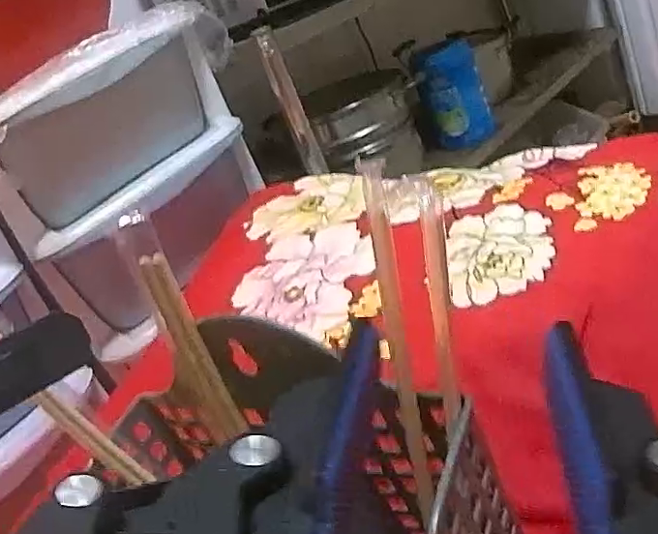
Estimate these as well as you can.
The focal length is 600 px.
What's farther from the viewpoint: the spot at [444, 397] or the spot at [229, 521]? The spot at [444, 397] is more distant.
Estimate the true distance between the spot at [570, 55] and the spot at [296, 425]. Close to 150.7 cm.
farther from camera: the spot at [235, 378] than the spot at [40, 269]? no
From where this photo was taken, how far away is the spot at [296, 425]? About 9.9 cm.
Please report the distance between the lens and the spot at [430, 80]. Around 103.2 cm.
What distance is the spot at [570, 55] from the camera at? It's 135.5 cm away.
